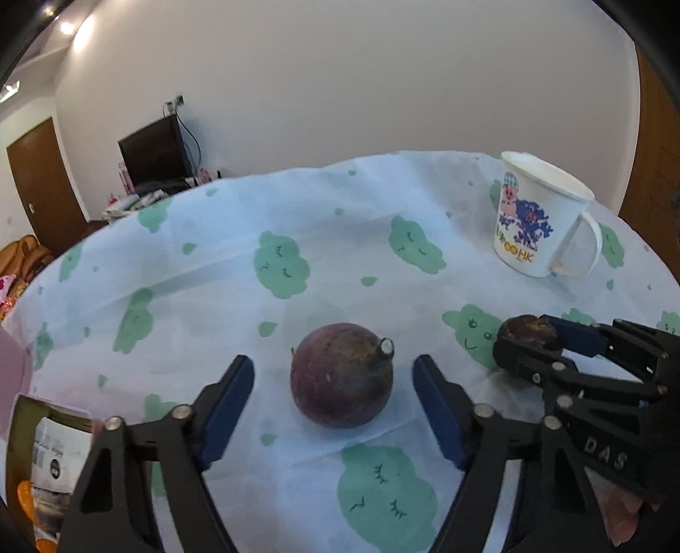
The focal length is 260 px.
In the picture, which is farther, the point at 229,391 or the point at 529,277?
the point at 529,277

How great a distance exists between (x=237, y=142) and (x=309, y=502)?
4.964 feet

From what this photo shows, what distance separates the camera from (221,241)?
213 mm

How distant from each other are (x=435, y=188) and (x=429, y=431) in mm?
230

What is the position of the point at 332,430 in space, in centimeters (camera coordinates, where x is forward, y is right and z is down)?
(12.1, -0.1, 7.2)

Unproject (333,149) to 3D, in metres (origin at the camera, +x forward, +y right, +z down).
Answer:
(1.083, -0.001, -0.658)

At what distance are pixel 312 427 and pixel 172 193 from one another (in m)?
1.70

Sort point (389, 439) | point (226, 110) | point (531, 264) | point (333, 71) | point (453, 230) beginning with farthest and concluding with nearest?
point (226, 110) → point (333, 71) → point (453, 230) → point (531, 264) → point (389, 439)

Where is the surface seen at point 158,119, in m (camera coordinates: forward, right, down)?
(1.164, -1.185, -1.161)

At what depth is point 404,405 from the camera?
12.9 cm

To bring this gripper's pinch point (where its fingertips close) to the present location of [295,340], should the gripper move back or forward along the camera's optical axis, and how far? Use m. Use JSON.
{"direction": "forward", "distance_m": 0.034}

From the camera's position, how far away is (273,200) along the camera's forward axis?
0.727 feet

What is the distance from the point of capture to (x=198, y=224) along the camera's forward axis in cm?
20.9

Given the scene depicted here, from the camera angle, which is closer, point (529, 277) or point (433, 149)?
point (529, 277)

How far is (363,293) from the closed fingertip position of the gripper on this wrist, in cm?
7.3

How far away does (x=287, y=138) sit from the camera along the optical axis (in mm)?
1105

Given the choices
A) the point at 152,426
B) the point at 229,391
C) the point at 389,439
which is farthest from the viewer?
the point at 389,439

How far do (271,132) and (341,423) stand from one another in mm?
1348

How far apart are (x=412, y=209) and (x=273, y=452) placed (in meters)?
0.23

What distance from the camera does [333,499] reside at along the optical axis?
0.310 ft

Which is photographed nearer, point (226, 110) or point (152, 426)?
point (152, 426)

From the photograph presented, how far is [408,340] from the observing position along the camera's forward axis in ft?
0.52

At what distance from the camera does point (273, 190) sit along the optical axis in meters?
0.22

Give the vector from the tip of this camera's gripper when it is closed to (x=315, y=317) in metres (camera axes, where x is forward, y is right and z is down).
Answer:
(0.047, -0.012, -0.016)

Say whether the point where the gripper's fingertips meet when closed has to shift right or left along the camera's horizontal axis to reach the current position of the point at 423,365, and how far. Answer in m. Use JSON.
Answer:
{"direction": "right", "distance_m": 0.038}

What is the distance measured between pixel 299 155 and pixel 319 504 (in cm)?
131.8

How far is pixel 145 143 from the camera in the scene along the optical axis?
46.12 inches
